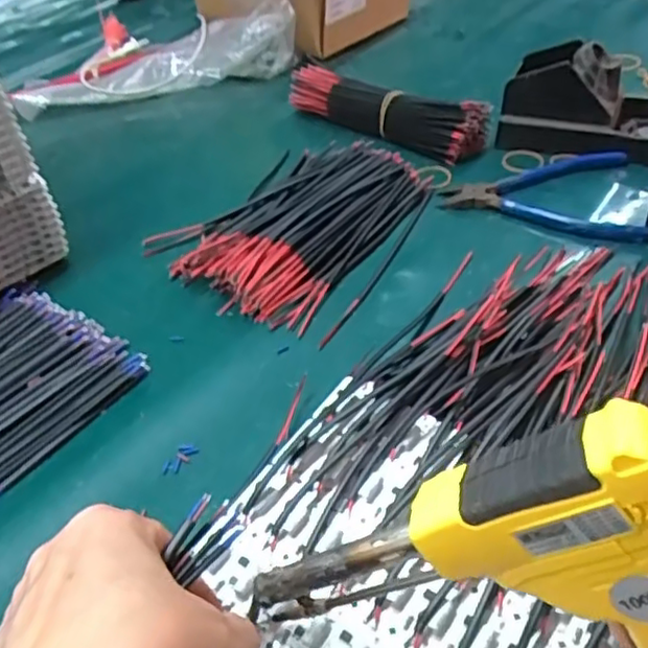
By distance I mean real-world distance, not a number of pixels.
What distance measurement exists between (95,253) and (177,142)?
0.18 m

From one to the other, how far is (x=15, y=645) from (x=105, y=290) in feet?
1.13

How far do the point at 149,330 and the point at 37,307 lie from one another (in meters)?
0.08

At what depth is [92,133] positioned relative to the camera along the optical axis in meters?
0.70

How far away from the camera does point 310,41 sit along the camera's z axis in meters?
0.76

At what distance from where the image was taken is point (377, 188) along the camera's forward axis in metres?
0.54

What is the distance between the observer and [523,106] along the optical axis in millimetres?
564

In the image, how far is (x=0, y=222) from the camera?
0.49 meters

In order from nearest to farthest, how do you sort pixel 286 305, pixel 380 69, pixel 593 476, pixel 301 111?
pixel 593 476
pixel 286 305
pixel 301 111
pixel 380 69

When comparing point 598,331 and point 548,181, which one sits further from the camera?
point 548,181

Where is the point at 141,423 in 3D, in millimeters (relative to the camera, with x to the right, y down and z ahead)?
(-107, 59, 399)

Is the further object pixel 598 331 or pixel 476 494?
pixel 598 331

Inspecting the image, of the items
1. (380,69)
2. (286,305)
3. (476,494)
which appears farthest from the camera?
(380,69)

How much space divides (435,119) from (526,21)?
1.065 ft

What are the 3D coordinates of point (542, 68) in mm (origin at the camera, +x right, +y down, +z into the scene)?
(174, -203, 540)

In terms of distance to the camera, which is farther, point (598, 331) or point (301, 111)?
point (301, 111)

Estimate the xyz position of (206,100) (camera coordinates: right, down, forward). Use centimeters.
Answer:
(-12.8, -24.4, 74.1)

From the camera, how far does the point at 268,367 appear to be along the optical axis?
1.391 ft

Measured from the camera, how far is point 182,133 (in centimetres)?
69.7

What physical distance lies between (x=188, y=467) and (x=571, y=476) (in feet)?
0.79

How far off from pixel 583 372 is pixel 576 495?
0.671 feet

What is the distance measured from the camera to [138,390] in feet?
1.38

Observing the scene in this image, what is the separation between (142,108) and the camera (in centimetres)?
73.4
